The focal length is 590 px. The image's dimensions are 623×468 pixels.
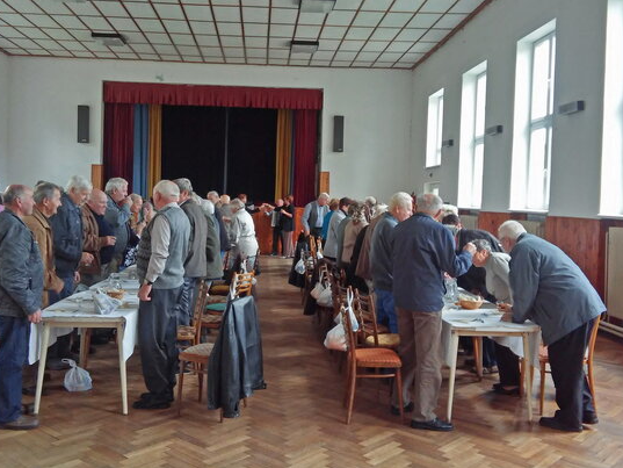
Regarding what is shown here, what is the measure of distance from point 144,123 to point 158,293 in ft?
36.8

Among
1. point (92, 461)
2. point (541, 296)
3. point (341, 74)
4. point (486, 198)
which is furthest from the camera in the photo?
point (341, 74)

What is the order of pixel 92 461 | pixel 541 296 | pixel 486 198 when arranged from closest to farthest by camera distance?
1. pixel 92 461
2. pixel 541 296
3. pixel 486 198

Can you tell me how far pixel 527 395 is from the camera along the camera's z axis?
4.22 metres

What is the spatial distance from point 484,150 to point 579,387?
20.9 ft

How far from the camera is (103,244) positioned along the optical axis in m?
5.56

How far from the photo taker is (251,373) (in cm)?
416

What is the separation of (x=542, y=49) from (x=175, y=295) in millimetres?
6644

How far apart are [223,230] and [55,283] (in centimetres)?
319

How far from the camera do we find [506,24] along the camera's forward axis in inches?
352

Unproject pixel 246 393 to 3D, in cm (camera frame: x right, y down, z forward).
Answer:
(-44, 108, 398)

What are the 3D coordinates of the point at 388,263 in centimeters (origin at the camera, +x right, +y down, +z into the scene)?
(65, 25, 505)

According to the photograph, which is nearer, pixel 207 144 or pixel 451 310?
pixel 451 310

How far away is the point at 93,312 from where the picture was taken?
3.99 m

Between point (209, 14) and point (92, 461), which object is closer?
point (92, 461)

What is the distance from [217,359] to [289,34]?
8.85 meters

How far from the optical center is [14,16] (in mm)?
10457

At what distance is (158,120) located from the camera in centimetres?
1465

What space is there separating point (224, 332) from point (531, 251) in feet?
6.83

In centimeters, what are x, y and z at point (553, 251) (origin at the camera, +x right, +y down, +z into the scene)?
(162, 12, 400)

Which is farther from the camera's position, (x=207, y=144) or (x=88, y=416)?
(x=207, y=144)

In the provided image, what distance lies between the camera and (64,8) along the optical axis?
9.95 meters

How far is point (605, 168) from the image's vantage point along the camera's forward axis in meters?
6.52
